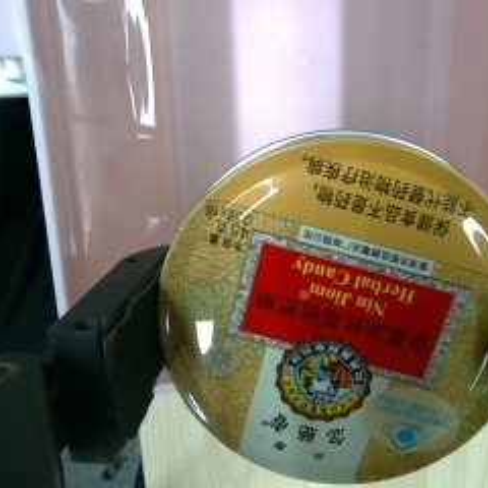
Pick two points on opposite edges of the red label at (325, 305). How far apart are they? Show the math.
True size: about 3.1 cm
Opposite edges: (253, 286), (439, 336)
Size in pixels = sqrt((439 - 253)^2 + (336 - 286)^2) = 193 px
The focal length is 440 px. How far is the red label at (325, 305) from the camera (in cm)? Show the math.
Depth = focal length * true size / size in pixels = 440 * 3.1 / 193 = 7.1 cm
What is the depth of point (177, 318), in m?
0.075
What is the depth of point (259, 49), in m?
0.225
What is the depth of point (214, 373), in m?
0.075
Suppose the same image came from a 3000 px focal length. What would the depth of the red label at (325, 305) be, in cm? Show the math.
Depth = focal length * true size / size in pixels = 3000 * 3.1 / 193 = 48.2 cm
